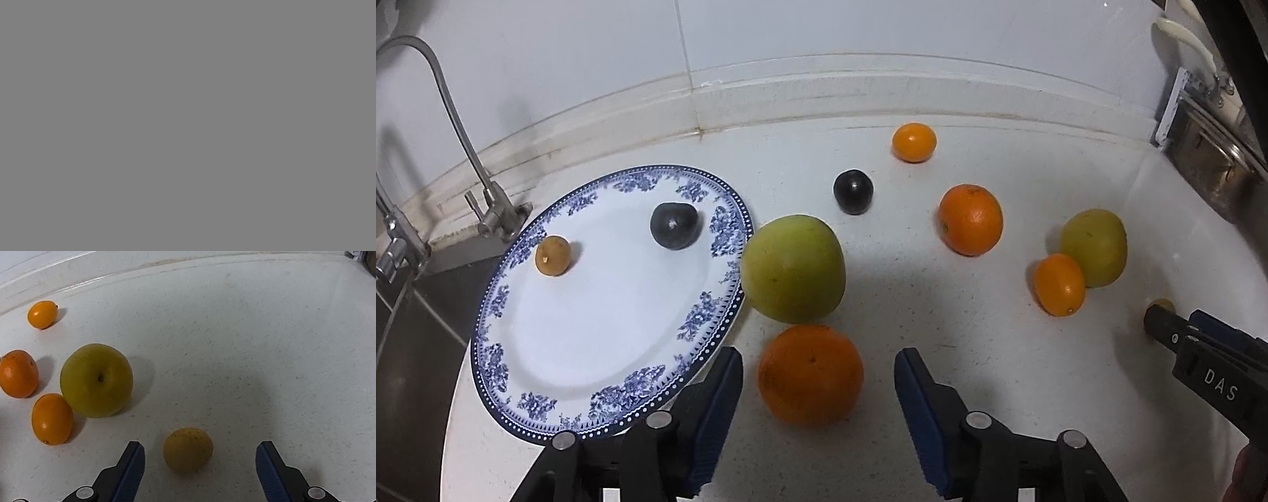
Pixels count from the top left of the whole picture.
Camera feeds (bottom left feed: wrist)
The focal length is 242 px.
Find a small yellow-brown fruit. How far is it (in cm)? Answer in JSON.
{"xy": [188, 450], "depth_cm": 12.0}
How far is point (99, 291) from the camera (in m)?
0.279
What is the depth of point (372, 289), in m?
0.292
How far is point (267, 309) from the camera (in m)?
0.238
